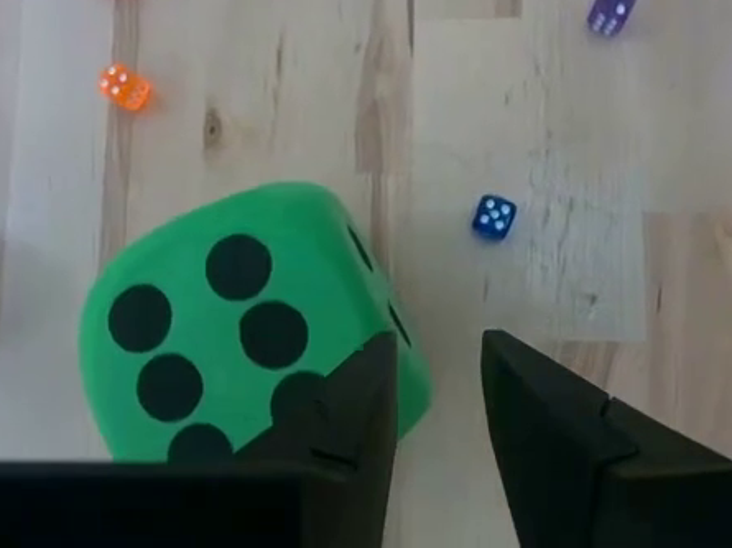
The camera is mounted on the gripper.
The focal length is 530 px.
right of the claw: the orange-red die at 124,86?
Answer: nope
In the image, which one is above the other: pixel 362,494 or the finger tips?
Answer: the finger tips
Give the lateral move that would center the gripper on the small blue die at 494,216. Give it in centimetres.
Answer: right: 2.7
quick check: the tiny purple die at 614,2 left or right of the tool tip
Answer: right
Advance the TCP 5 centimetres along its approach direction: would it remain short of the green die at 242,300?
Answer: nope
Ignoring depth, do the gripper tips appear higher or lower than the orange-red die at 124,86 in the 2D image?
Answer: lower
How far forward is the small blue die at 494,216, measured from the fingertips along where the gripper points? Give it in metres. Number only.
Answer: 0.095
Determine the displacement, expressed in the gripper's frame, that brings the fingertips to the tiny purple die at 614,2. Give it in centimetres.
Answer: right: 7.1, up: 7.7 and forward: 12.1
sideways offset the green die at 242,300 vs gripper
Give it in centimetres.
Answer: left: 4.8
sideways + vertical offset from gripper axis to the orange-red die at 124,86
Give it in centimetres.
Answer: left: 12.1 and up: 4.7
